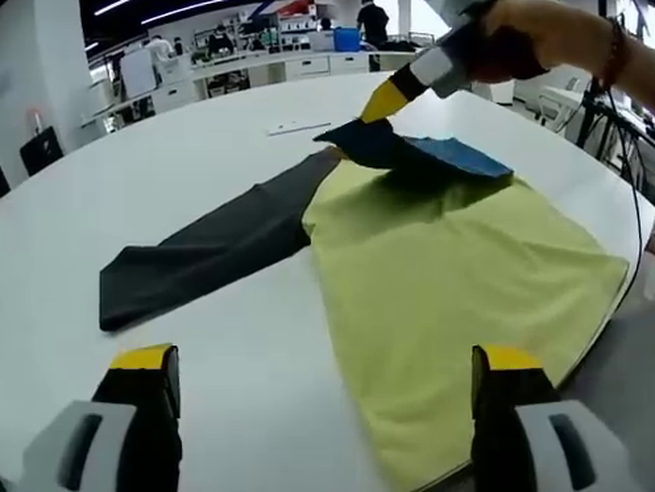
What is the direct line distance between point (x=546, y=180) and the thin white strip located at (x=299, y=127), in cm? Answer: Approximately 49.3 centimeters
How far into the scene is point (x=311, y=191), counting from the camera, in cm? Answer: Approximately 34.6 centimeters
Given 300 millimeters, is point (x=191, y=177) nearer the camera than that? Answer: No
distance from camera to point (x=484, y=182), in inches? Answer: Approximately 13.2 inches
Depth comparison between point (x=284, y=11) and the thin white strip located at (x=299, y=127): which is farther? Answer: Point (x=284, y=11)
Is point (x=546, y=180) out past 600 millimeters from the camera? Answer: No
